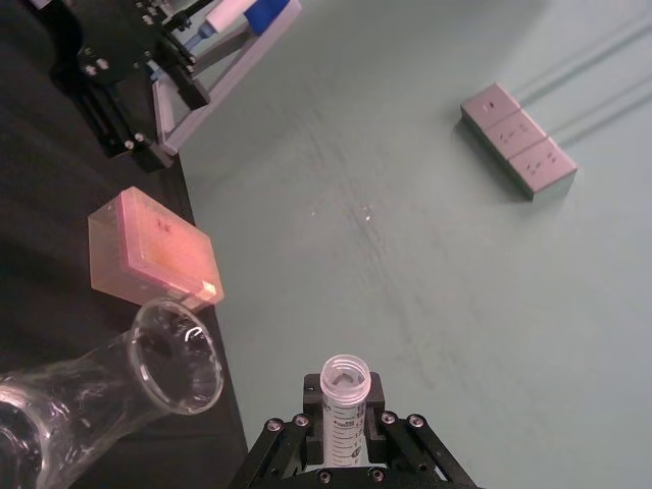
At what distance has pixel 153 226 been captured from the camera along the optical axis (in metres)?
0.35

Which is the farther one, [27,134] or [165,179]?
[165,179]

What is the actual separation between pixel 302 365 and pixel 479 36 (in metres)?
0.83

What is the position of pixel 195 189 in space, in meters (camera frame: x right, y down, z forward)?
(-0.350, -0.146, 1.073)

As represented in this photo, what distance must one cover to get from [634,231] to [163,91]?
798mm

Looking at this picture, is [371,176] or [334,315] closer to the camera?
[334,315]

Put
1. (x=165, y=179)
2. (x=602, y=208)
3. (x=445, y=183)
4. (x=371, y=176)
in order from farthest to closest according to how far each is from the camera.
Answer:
1. (x=371, y=176)
2. (x=445, y=183)
3. (x=602, y=208)
4. (x=165, y=179)

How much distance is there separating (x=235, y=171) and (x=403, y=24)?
568mm

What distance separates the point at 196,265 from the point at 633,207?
2.321ft

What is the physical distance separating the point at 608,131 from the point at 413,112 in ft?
1.23

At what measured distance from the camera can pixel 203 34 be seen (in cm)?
48.4

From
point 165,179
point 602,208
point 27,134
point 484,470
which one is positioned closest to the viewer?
point 27,134

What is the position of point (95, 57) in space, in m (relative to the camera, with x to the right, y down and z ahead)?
(-0.126, -0.102, 0.217)

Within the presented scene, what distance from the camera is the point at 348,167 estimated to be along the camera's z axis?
3.004 feet

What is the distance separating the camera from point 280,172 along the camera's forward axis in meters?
0.98

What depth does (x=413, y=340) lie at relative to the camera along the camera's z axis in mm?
728

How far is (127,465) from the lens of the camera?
0.28 m

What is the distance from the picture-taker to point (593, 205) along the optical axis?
69.7 cm

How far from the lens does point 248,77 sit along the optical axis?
3.811ft

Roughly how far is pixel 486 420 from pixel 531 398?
7.7 centimetres

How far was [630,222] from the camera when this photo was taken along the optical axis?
666 mm

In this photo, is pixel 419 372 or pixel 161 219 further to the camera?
pixel 419 372

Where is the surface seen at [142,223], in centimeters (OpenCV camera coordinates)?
(-15.7, -1.8, 34.2)
